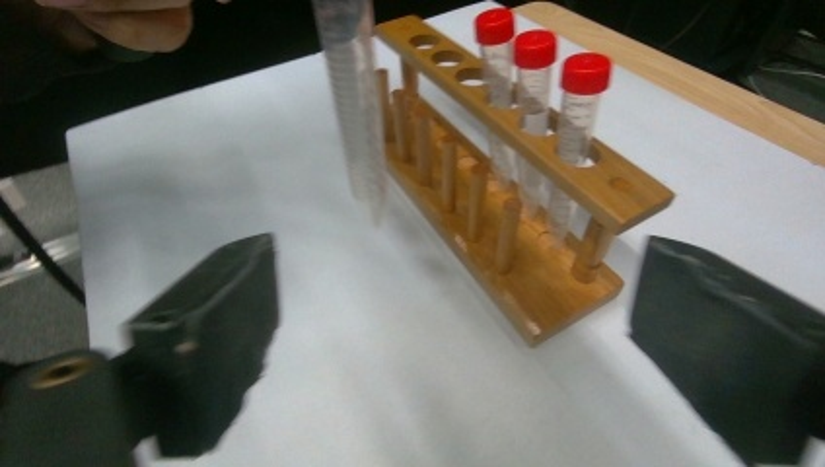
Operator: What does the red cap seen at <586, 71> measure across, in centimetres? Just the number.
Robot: 1.9
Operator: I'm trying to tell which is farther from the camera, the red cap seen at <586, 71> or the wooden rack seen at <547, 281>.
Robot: wooden rack
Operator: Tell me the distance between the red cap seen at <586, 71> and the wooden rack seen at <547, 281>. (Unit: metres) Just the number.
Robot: 0.120
